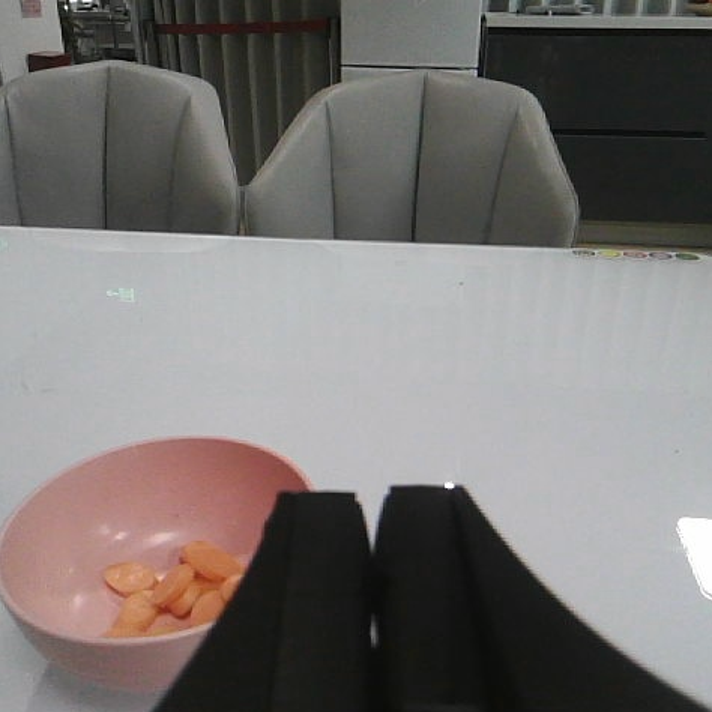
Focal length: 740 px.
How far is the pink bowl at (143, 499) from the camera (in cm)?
34.4
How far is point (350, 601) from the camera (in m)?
0.086
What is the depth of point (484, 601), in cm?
8.4
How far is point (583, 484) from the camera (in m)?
0.447
